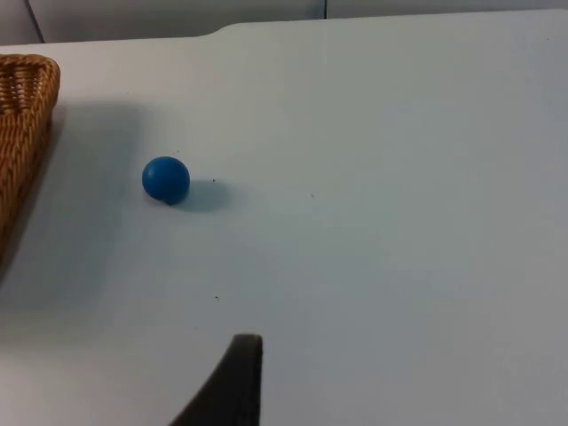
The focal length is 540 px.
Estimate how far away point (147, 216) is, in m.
0.509
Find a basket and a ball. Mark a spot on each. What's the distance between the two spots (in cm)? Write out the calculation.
Basket: at (22, 133), depth ≈ 49.8 cm
Ball: at (166, 180), depth ≈ 49.0 cm
Difference across the image ≈ 13.9 cm
Depth difference = 49.8 − 49.0 = 0.8 cm
Straight-line distance = √(difference across the image² + depth difference²) = √(13.9² + 0.8²) = 13.9 cm
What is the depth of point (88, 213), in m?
0.515
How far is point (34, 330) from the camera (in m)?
0.432
